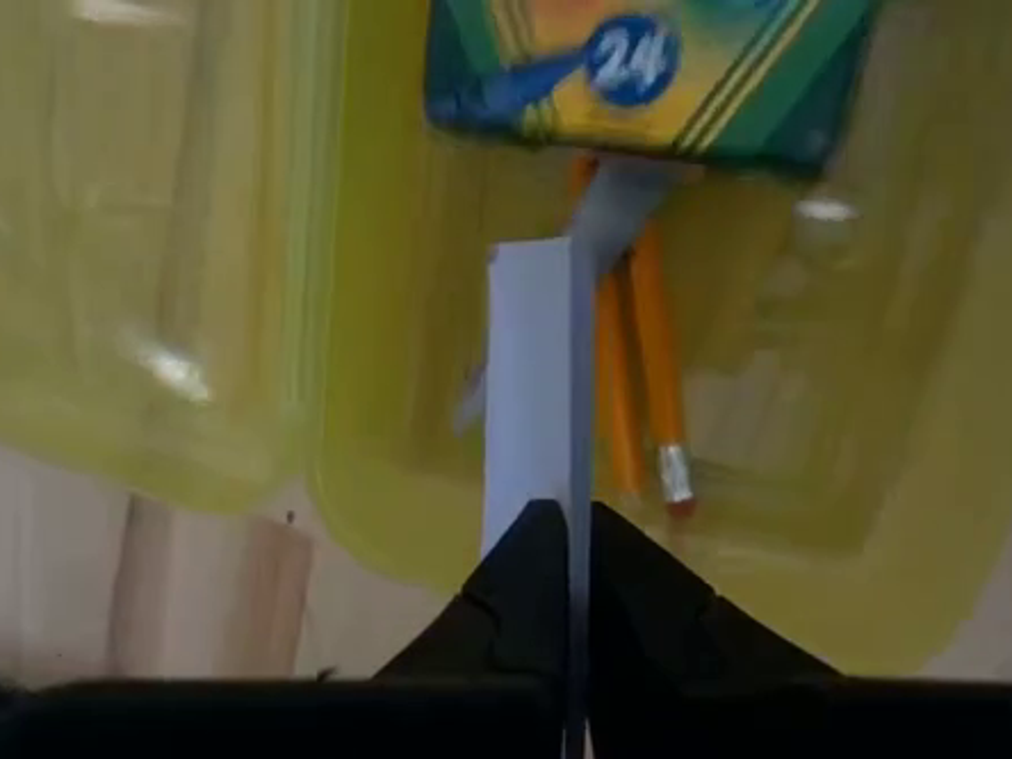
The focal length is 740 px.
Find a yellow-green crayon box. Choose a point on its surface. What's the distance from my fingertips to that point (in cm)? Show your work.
Where the fingertips would meet: at (572, 546), depth ≈ 11.0 cm
Yellow-green crayon box: at (709, 80), depth ≈ 12.1 cm
Forward = object depth - fingertip depth = 12.1 - 11.0 = 1.1 cm
Right of the fingertips ≈ 2.4 cm
Down from the fingertips ≈ -7.4 cm
Total distance = sqrt(forward^2 + right^2 + down^2) = sqrt(1.1^2 + 2.4^2 + (-7.4)^2) = 7.9 cm
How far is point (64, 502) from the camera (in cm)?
21.7
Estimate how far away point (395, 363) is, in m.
0.18
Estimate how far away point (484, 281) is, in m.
0.17
